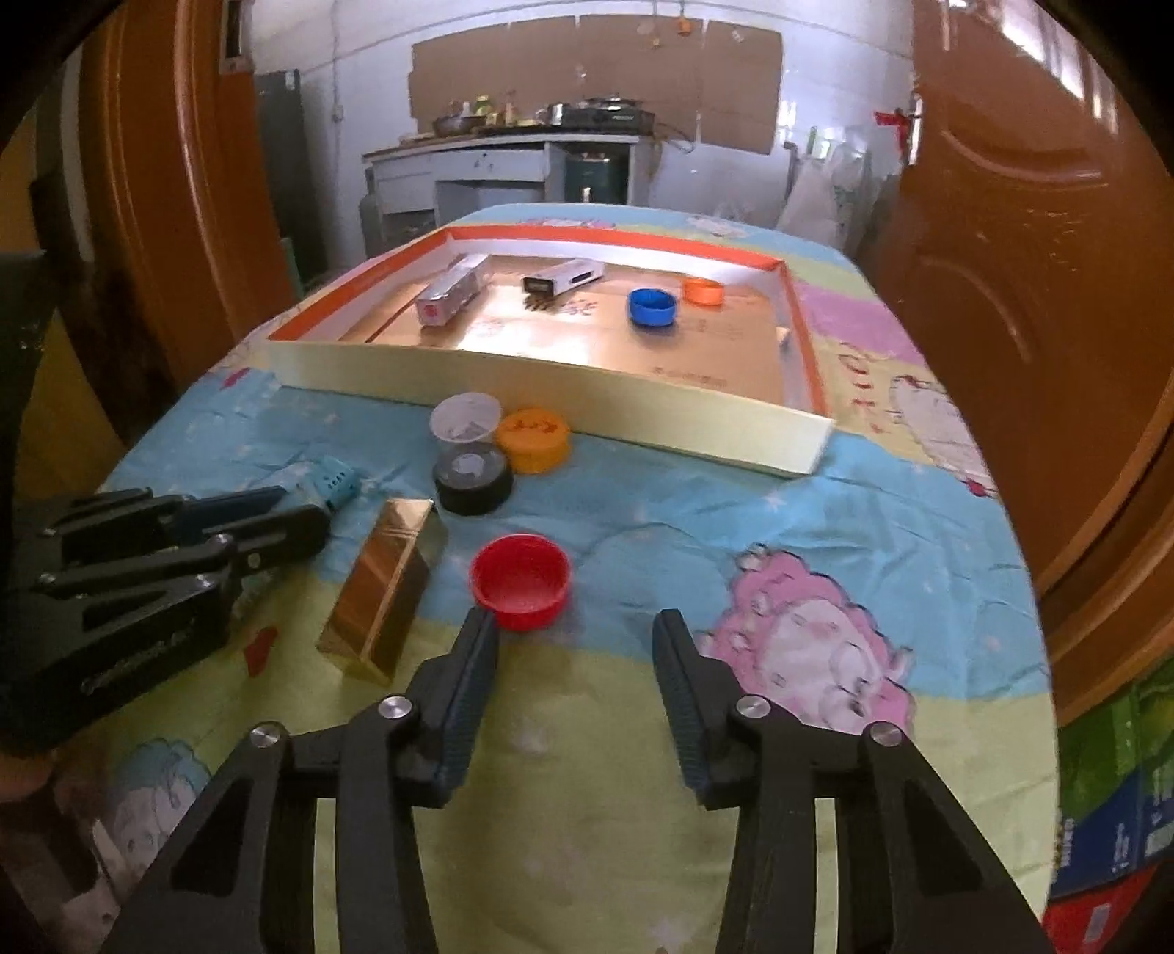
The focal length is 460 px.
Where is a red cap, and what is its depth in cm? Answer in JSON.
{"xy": [522, 580], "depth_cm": 14.0}
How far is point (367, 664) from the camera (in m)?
0.109
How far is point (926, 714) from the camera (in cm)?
10.5
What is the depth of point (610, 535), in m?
0.156
